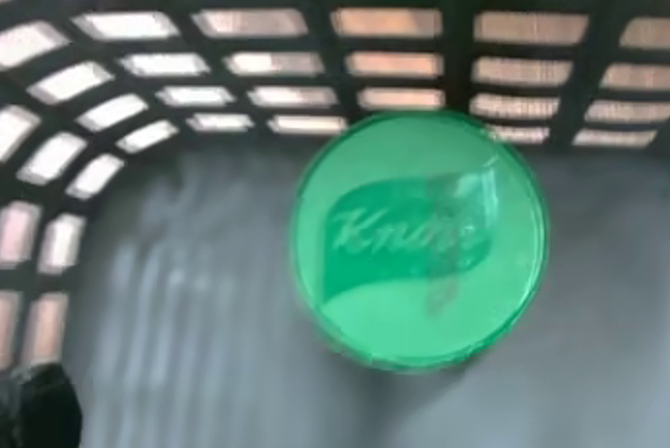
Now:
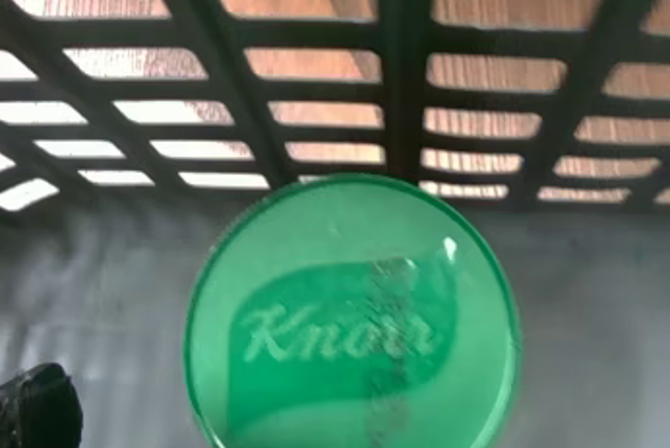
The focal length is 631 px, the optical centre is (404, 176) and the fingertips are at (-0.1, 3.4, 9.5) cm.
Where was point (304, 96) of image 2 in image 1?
[380, 48]
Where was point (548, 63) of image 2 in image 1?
[575, 18]
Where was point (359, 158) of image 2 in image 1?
[423, 102]
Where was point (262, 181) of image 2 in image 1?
[341, 123]
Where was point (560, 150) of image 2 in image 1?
[591, 95]
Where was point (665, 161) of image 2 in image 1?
out of view
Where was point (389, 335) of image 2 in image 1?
[444, 232]
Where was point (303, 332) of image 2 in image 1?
[379, 228]
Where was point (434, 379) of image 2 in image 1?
[478, 266]
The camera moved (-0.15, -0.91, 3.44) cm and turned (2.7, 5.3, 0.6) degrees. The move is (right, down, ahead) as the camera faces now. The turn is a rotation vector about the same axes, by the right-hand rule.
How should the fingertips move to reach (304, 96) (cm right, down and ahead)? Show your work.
In image 1: (380, 48)
Lens distortion: small, but the point shifts too little to triangulate reliably
Depth by eye ~ 13.7 cm
Right of the camera = (x - centre x) * depth / focal length = (304 - 404) * 13.7 / 631 = -2.2 cm
Down from the camera = (y - centre y) * depth / focal length = (96 - 176) * 13.7 / 631 = -1.7 cm
From the fingertips = (right, down, depth) - fingertips = (-2.2, -1.7, 13.7) - (-0.1, 3.4, 9.5) = (-2.1, -5.1, 4.2) cm
Would the fingertips close on that exact spot? no
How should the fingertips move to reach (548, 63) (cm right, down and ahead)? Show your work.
In image 1: (575, 18)
Lens distortion: small
Corrected for the turn = (575, 18) rotated by (-2.7, -5.3, -0.6) degrees = (511, 51)
Parallax in x = 511 - 548 = -37 px
Pixels from centre = 511 - 404 = 107 px
Depth = (focal length * move right - pixels from centre * move ahead) / parallax = (631 * (-0.15) - 107 * 3.44) / (-37) = (-94.65 - 368.08) / (-37) = -462.73 / (-37) = 12.5 cm
Right of the camera = (x - centre x) * depth / focal length = (548 - 404) * 12.5 / 631 = 2.9 cm
Down from the camera = (y - centre y) * depth / focal length = (63 - 176) * 12.5 / 631 = -2.2 cm
From the fingertips = (right, down, depth) - fingertips = (2.9, -2.2, 12.5) - (-0.1, 3.4, 9.5) = (3.0, -5.6, 3.0) cm
Would the fingertips close on that exact spot? no
